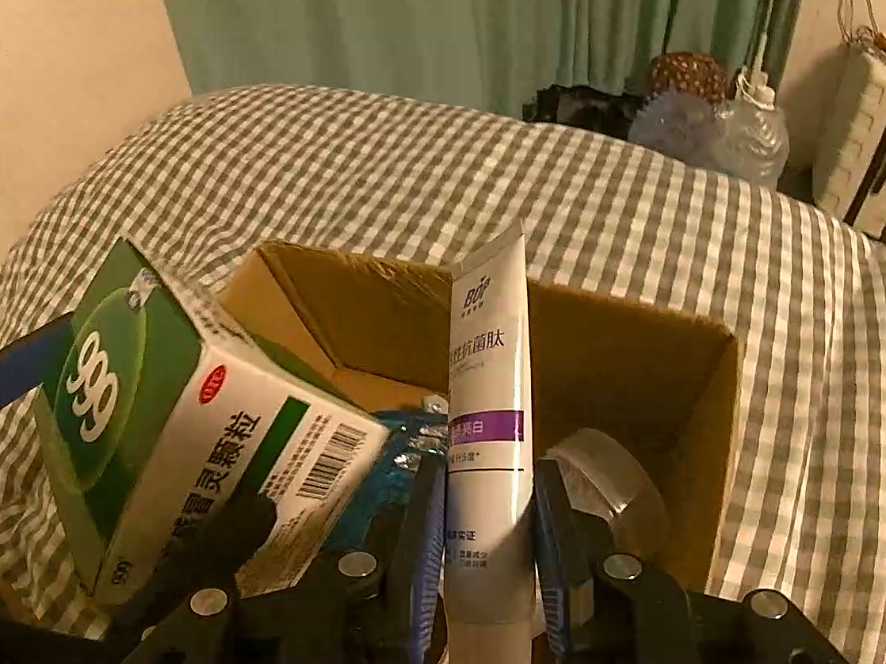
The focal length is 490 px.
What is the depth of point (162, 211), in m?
0.37
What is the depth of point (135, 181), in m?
0.37
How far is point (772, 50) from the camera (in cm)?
136.7
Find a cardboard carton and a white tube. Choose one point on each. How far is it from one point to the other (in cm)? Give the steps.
Cardboard carton: pixel (713, 448), depth ≈ 15.5 cm
White tube: pixel (492, 448), depth ≈ 10.6 cm
Offset across the image ≈ 7.9 cm
Depth offset = 15.5 − 10.6 = 4.9 cm
Straight-line distance = √(offset across the image² + depth offset²) = √(7.9² + 4.9²) = 9.3 cm
